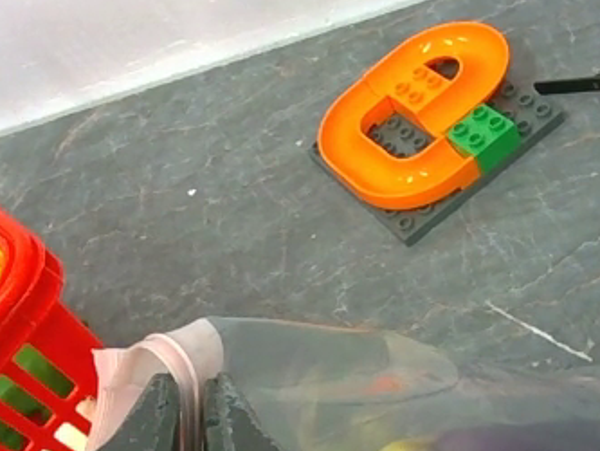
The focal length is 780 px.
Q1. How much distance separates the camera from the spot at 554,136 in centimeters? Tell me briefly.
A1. 52.5 cm.

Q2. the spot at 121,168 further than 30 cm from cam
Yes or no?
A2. Yes

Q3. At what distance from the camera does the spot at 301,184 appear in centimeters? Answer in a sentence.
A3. It's roughly 59.8 cm from the lens.

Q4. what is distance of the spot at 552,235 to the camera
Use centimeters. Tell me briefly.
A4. About 48.2 cm.

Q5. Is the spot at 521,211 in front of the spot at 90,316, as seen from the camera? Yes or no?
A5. Yes

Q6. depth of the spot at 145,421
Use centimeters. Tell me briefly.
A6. Close to 11.1 cm.

